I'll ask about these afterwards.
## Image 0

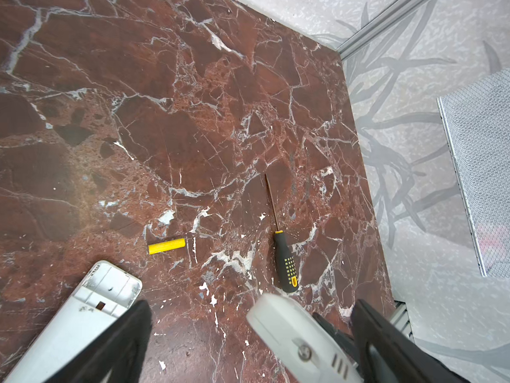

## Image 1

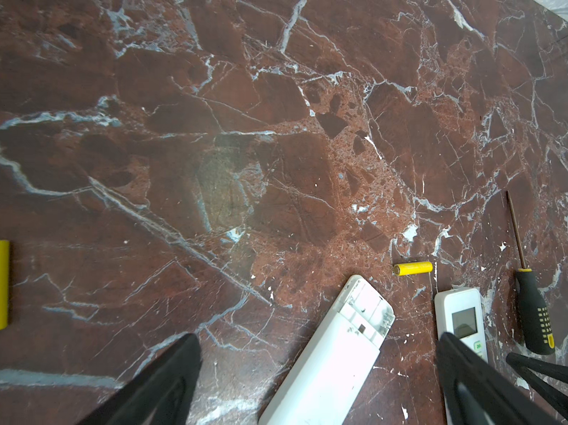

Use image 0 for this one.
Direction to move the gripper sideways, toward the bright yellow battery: left.
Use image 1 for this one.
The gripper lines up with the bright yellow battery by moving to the right.
